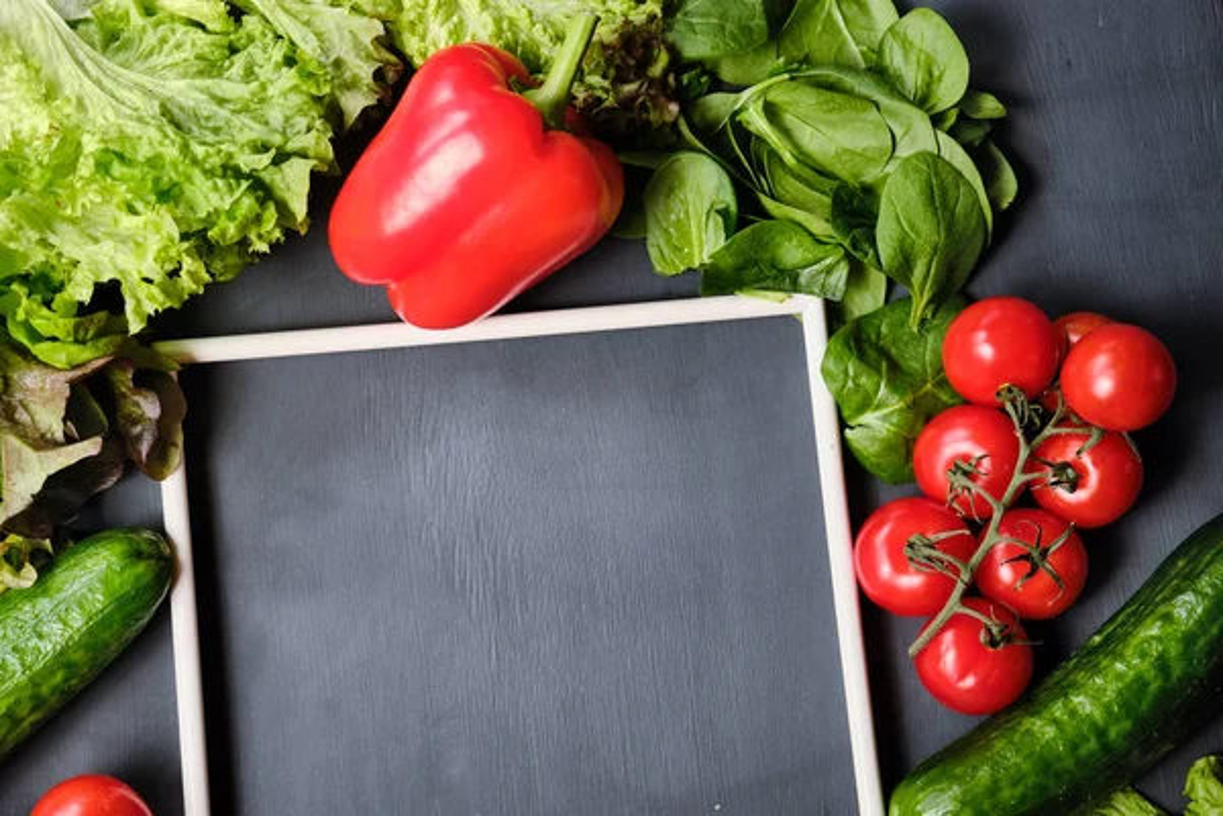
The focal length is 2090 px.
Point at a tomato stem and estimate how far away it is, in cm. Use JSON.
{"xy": [995, 502], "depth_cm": 64.2}
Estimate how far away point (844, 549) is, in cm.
67.8
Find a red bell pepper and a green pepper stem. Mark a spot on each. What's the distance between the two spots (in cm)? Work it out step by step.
Red bell pepper: pixel (475, 186), depth ~ 62.9 cm
Green pepper stem: pixel (563, 70), depth ~ 62.6 cm
Gap across the image ~ 4.3 cm
Depth gap = 62.9 - 62.6 = 0.3 cm
Straight-line distance = sqrt(gap across the image**2 + depth gap**2) = sqrt(4.3**2 + 0.3**2) = 4.3 cm
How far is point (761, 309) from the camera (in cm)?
68.7
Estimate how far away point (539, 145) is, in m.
0.62
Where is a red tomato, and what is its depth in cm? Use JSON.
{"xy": [893, 562], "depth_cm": 65.5}
